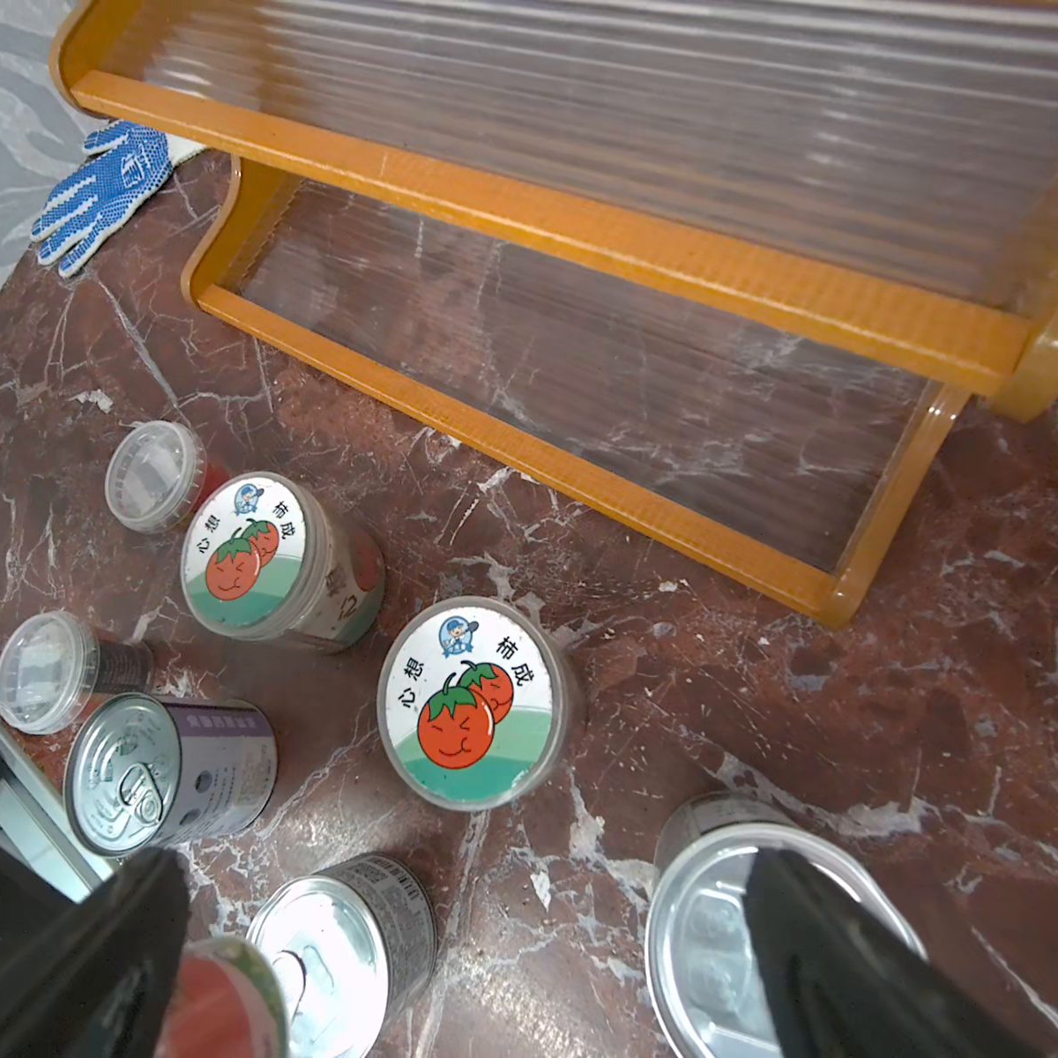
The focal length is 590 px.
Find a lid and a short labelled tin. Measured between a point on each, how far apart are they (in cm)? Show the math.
Lid: at (50, 659), depth ≈ 37.2 cm
Short labelled tin: at (174, 765), depth ≈ 29.8 cm
Gap in the image plane ≈ 11.8 cm
Depth gap = 37.2 - 29.8 = 7.4 cm
Distance = sqrt(gap in the image plane^2 + depth gap^2) = sqrt(11.8^2 + 7.4^2) = 13.9 cm
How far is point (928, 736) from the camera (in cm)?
27.0
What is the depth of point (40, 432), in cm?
52.6
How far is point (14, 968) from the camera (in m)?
0.067
